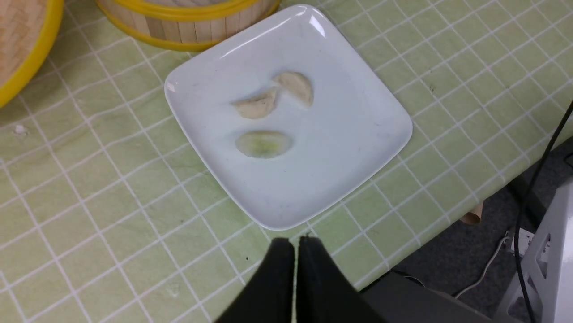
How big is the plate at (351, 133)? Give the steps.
True size ≈ 23.7 cm
Edge pixels: (231, 37), (347, 194)
Size in the image = √((347 − 231)² + (194 − 37)²) = 195 px
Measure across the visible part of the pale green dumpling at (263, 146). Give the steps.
True size ≈ 3.2 cm
Edge pixels: (263, 130), (263, 158)
Size in the image = 158 − 130 = 28 px
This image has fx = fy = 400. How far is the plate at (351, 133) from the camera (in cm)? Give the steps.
Distance = focal length × true size ÷ size in the image = 400 × 23.7 ÷ 195 = 48.6 cm
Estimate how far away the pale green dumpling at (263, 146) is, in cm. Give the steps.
Distance = focal length × true size ÷ size in the image = 400 × 3.2 ÷ 28 = 45.7 cm
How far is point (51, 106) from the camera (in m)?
0.46
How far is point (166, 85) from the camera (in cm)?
45.6
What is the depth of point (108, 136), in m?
0.46
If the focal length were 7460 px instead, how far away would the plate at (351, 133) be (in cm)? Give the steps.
Distance = focal length × true size ÷ size in the image = 7460 × 23.7 ÷ 195 = 906.7 cm
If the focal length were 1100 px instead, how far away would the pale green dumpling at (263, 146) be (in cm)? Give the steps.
Distance = focal length × true size ÷ size in the image = 1100 × 3.2 ÷ 28 = 125.7 cm
